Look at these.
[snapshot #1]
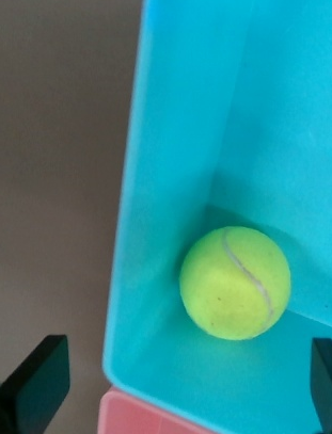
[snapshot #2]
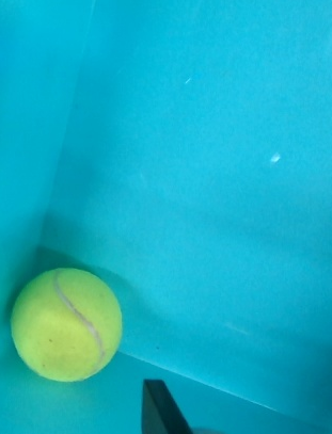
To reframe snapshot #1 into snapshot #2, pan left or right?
right
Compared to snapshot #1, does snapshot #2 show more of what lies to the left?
no
